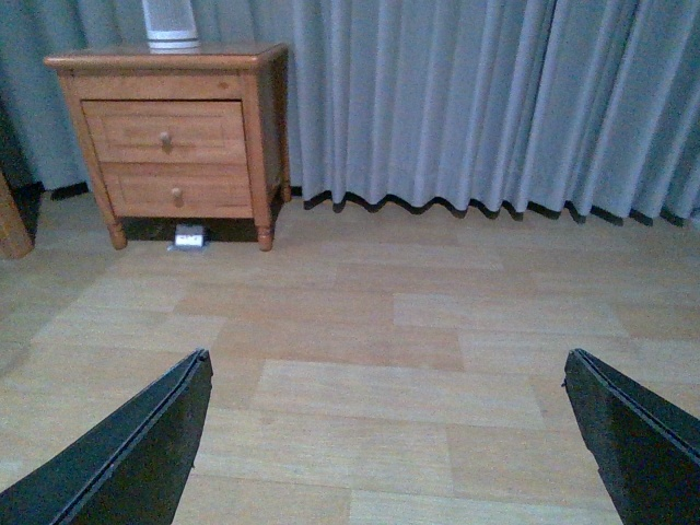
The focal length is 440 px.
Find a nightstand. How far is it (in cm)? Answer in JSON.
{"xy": [181, 130], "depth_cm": 102.1}
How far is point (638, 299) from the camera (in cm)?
106.7
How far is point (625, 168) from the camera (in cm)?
127.3
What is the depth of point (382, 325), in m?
0.98
